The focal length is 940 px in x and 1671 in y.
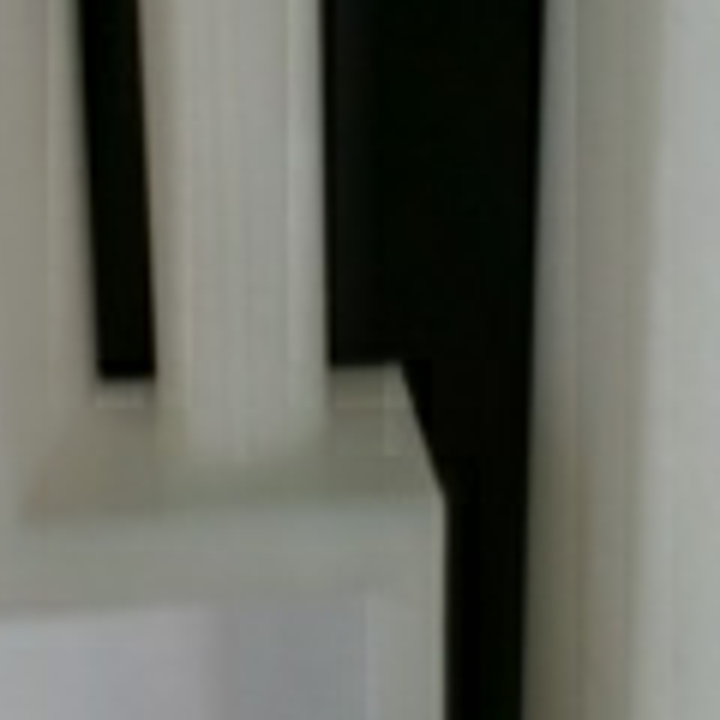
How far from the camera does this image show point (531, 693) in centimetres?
11.4

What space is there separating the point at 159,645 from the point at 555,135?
0.06 m

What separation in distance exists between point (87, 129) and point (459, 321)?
4.2cm

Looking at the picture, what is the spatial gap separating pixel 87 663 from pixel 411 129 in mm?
50

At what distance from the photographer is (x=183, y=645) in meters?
0.11

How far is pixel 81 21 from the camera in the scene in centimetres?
10.2

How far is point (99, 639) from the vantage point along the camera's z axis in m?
0.11

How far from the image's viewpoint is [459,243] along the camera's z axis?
0.323 feet

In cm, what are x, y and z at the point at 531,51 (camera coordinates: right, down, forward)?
(1.7, -1.7, 9.7)

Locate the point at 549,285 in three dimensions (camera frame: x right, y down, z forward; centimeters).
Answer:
(2.0, -0.4, 10.1)

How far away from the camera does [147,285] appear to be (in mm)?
104

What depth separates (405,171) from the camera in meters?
0.10

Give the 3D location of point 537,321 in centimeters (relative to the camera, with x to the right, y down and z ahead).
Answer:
(1.9, -0.2, 10.2)

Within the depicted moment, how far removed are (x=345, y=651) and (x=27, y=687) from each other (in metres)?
0.04

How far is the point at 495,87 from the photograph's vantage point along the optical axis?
9.7 centimetres

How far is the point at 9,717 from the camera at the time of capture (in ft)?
0.35
